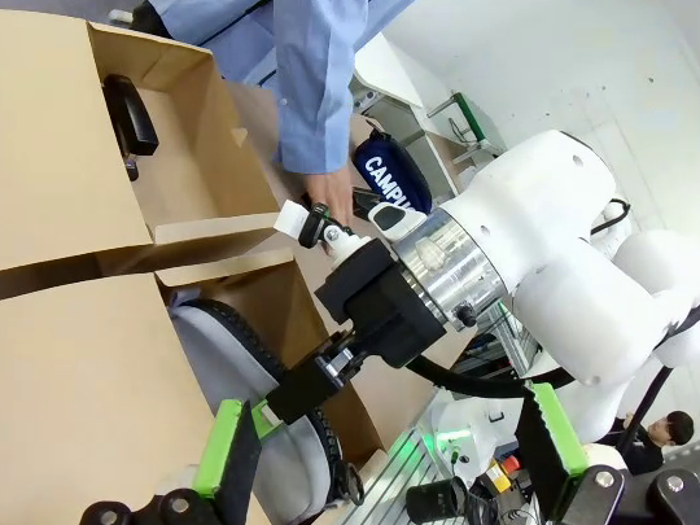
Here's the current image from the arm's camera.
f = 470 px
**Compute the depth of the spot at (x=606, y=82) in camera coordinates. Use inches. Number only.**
115.6

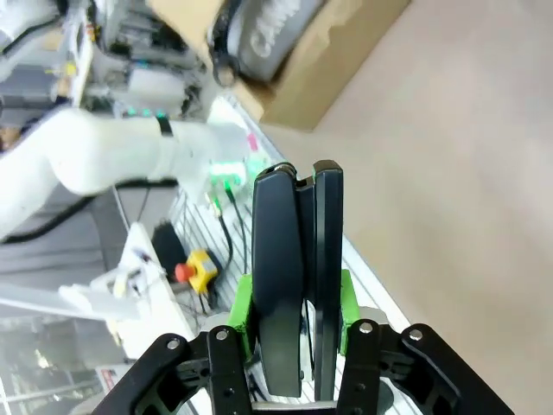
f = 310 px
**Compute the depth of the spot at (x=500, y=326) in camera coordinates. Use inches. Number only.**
9.4

